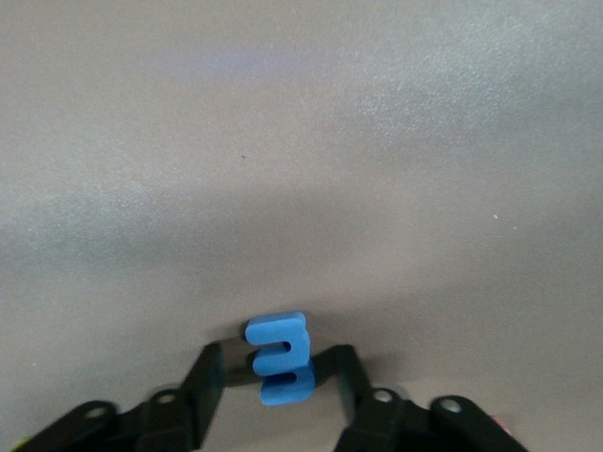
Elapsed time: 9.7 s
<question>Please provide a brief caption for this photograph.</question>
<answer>Blue character between black gripper fingers</answer>
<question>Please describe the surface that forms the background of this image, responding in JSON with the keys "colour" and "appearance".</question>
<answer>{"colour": "grey", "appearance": "plain, with a soft sheen"}</answer>
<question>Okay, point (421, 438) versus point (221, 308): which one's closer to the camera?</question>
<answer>point (421, 438)</answer>
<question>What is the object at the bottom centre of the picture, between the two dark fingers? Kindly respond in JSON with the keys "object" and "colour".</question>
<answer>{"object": "small character shaped like a 3 or a letter", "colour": "blue"}</answer>
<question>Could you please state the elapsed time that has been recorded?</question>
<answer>The recorded elapsed time is 9.7 seconds.</answer>
